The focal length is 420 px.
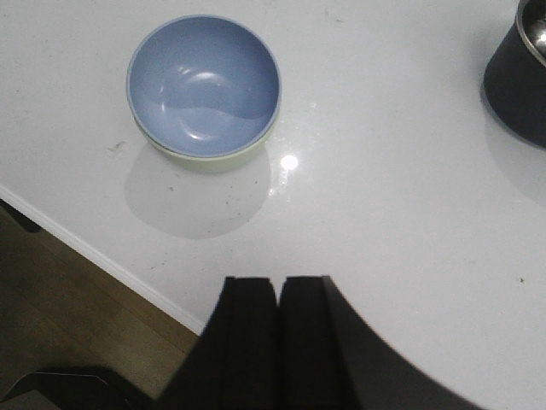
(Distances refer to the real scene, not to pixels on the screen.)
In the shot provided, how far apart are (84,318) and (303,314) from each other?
43.14 inches

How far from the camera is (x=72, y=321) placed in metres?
1.044

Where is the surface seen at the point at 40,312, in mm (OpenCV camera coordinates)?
(-569, 290, 1050)

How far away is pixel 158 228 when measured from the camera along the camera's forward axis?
38.7cm

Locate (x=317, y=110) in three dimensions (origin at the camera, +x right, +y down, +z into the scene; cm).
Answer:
(5.2, -9.3, 46.2)

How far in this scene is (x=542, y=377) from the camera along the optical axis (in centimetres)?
34.7

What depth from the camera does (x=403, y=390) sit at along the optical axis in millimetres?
71

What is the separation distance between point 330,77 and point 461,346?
307 millimetres

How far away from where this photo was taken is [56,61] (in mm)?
470

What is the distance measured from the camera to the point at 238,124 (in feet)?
1.364

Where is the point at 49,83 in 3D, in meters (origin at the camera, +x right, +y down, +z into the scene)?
(-0.237, -0.120, 0.455)

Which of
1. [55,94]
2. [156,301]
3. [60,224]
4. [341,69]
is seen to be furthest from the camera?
[341,69]

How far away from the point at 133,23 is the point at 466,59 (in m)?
0.402

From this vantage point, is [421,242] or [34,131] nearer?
[421,242]

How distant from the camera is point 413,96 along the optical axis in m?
0.481

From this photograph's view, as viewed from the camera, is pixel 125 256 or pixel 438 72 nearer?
pixel 125 256

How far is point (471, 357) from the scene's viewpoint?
1.154ft

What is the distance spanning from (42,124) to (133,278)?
0.195 meters

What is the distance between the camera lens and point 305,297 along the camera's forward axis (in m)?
0.102

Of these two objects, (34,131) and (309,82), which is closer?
(34,131)

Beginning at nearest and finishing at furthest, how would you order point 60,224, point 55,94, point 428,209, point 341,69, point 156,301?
1. point 156,301
2. point 60,224
3. point 428,209
4. point 55,94
5. point 341,69

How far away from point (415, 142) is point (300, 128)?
4.84 inches

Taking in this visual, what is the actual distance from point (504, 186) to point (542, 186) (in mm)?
40
